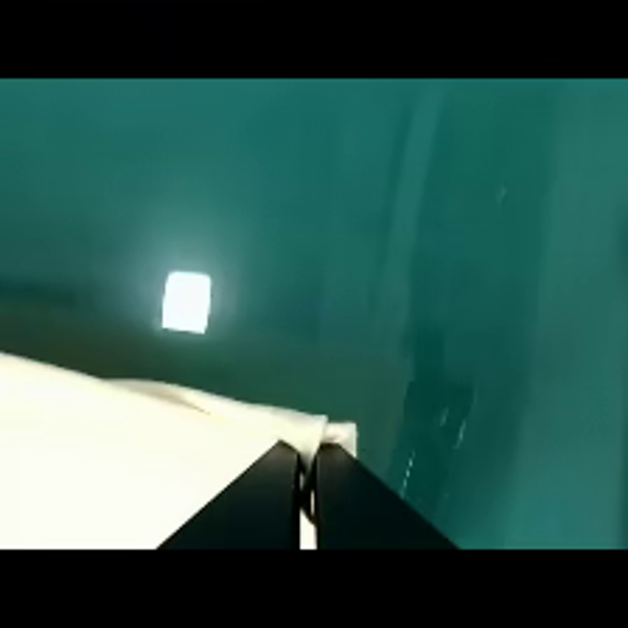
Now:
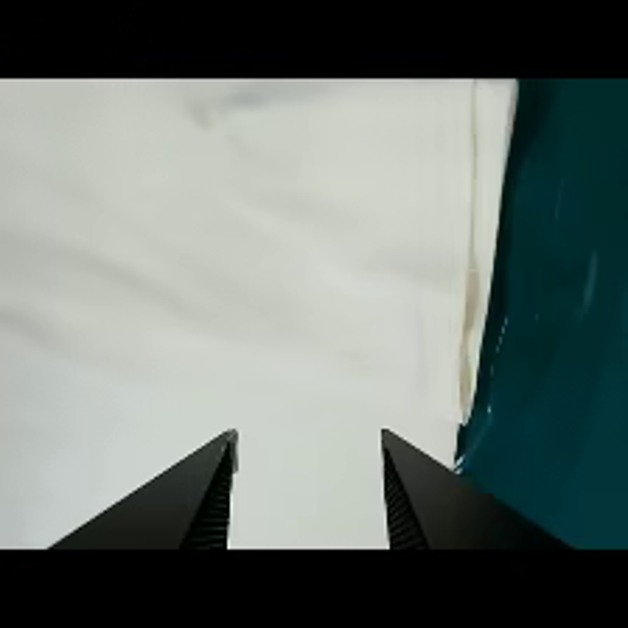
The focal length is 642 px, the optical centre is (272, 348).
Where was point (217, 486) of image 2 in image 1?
on the gripper
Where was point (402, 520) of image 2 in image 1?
on the gripper
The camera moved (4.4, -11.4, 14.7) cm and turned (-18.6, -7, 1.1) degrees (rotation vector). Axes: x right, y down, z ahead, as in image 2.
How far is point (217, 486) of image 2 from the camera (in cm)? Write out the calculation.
Match in image 1: it moves with the camera, so can't triangulate
Depth by eye ≈ 14.3 cm
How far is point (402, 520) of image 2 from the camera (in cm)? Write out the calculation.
Match in image 1: it moves with the camera, so can't triangulate
Depth by eye ≈ 14.4 cm
